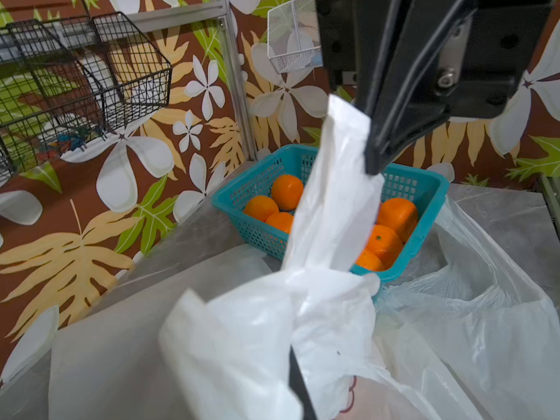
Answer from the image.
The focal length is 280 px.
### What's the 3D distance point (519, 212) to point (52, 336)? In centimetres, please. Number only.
86.6

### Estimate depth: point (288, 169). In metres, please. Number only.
0.654

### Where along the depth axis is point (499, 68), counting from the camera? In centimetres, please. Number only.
13.4

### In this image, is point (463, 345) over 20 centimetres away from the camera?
Yes

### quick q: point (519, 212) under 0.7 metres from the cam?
Yes

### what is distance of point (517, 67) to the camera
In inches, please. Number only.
5.2

